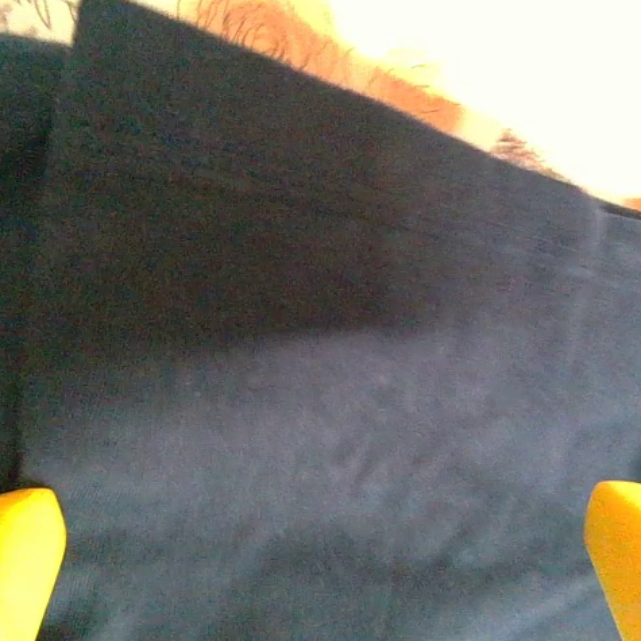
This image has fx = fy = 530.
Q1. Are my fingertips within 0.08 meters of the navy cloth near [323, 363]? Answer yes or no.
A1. Yes.

